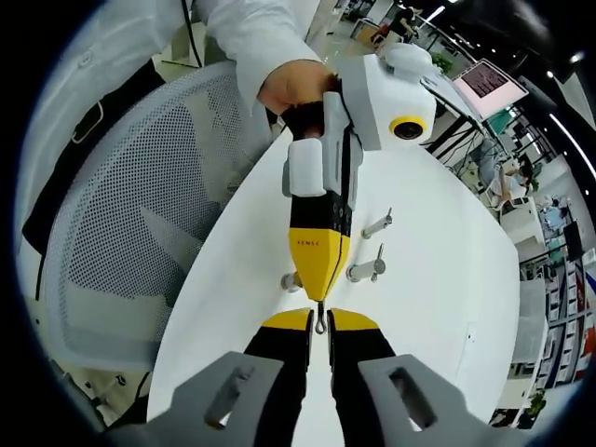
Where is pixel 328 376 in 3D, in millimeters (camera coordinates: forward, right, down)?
(211, 23, 212)

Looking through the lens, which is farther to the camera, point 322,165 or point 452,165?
point 452,165

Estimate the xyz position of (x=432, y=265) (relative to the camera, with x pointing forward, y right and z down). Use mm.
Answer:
(336, 244, 85)

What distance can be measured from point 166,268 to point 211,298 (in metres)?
0.08

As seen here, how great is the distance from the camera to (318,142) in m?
0.10

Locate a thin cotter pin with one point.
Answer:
(320,316)

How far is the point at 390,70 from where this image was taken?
94 millimetres

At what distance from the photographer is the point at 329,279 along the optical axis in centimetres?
10.9

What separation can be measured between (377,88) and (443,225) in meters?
0.41

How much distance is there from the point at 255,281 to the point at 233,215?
0.313 ft

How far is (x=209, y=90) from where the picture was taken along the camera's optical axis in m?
0.18

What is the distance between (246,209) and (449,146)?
6.449 feet

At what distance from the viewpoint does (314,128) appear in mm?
106

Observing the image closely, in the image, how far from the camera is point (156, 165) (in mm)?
164

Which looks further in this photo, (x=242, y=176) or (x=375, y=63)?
(x=242, y=176)

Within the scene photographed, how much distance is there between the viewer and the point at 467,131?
46.61 inches

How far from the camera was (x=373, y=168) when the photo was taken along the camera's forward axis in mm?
378

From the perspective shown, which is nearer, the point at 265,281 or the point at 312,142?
the point at 312,142
